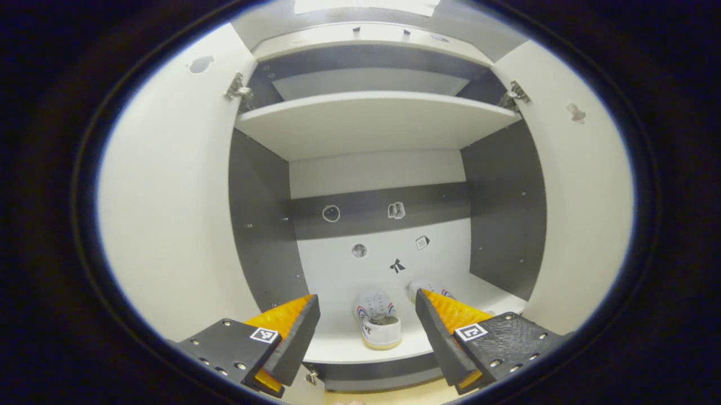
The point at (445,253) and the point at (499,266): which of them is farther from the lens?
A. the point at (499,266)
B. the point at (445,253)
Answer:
B. the point at (445,253)
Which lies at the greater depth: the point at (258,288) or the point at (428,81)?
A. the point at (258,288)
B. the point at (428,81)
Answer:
B. the point at (428,81)
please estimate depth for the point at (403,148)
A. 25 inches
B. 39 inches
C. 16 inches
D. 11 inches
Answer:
C. 16 inches
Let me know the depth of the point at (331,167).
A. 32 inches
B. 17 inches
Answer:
B. 17 inches
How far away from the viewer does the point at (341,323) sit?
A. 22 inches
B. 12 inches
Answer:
B. 12 inches
